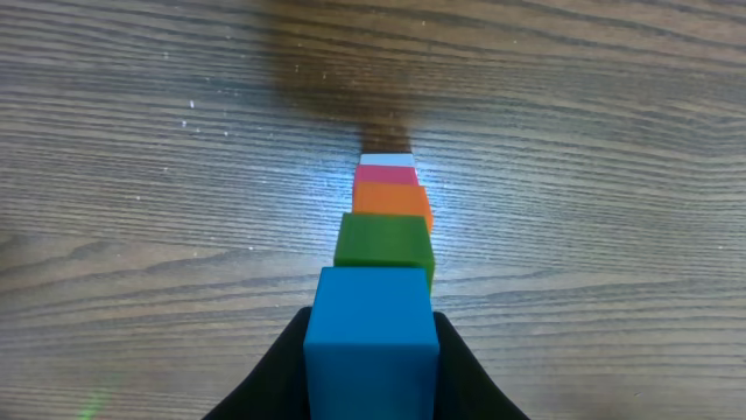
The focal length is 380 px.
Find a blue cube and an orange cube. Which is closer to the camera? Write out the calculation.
Blue cube: at (371, 348), depth ≈ 7.2 cm
Orange cube: at (379, 198), depth ≈ 12.3 cm
Depths: 7.2 < 12.3
Closer to the camera: blue cube
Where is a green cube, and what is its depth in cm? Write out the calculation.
Location: (385, 240)
Edge pixels: (339, 233), (432, 254)
Apparent size = √((432 - 339)² + (254 - 233)²) = 95 px
Actual size ≈ 2.6 cm
Depth = focal length · actual size / apparent size = 380 · 2.6 / 95 = 10.4 cm
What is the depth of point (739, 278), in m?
0.218
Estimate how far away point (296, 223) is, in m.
0.205
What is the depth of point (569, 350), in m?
0.240
